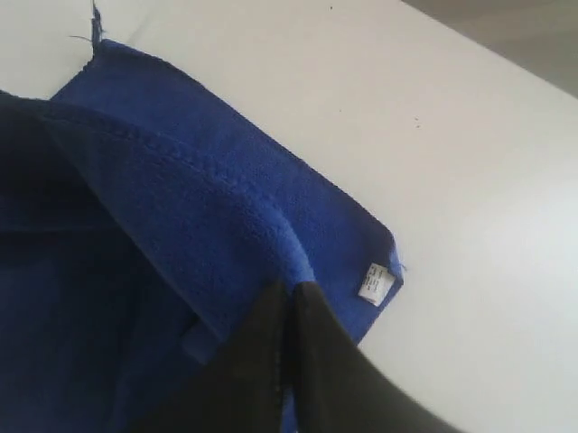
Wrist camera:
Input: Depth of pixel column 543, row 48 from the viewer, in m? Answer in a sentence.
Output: The range from the camera to pixel column 543, row 48 is 0.381 m.
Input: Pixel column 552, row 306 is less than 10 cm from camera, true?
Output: No
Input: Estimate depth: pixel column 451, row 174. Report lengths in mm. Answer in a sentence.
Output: The estimated depth of pixel column 451, row 174 from the camera is 361 mm.
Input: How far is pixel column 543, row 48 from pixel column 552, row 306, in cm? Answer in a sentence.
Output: The actual distance between pixel column 543, row 48 and pixel column 552, row 306 is close to 21.4 cm.
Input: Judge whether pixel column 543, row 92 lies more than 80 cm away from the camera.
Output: No
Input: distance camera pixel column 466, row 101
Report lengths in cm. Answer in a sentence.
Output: Pixel column 466, row 101 lies at roughly 37.7 cm from the camera.
